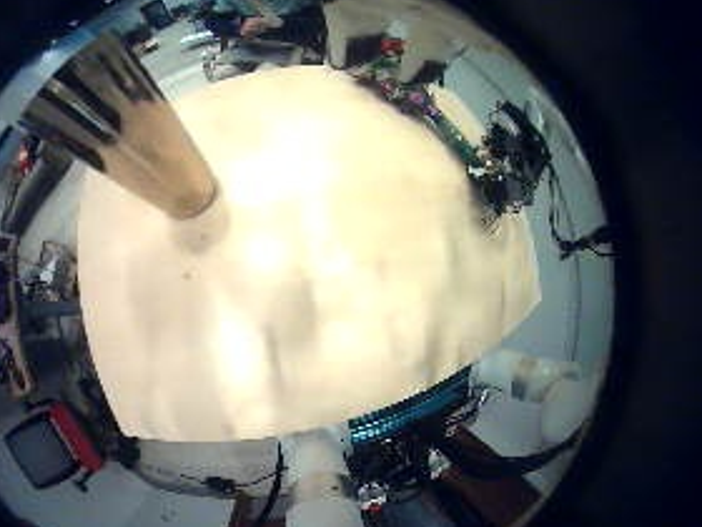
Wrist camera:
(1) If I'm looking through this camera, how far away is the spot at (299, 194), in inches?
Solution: The camera is 11.1 inches from the spot at (299, 194).
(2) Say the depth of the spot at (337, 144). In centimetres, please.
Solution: It's 32.4 centimetres away.
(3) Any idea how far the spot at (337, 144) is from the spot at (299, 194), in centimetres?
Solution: About 13.0 centimetres, straight-line.
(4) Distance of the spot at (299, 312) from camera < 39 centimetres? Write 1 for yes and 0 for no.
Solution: 1
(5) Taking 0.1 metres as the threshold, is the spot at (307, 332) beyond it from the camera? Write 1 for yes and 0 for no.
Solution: 1
